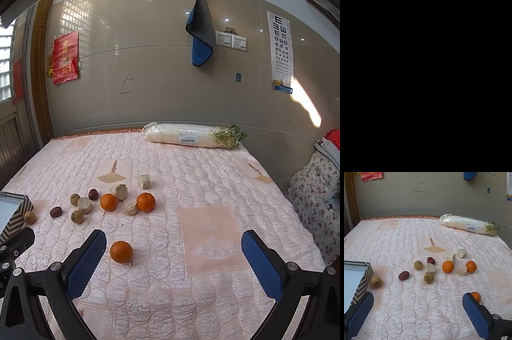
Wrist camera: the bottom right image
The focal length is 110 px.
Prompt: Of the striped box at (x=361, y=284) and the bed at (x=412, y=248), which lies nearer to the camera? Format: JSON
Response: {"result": "striped box"}

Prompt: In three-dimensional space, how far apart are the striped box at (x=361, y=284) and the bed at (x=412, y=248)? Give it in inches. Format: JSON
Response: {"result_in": 8.3}

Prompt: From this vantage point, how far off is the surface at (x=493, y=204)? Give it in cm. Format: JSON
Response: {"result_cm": 73.4}

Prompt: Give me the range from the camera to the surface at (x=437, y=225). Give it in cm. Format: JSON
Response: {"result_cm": 54.4}

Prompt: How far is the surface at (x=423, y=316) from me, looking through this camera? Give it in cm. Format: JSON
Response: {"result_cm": 18.7}

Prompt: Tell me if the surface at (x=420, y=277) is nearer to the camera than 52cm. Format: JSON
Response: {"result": true}

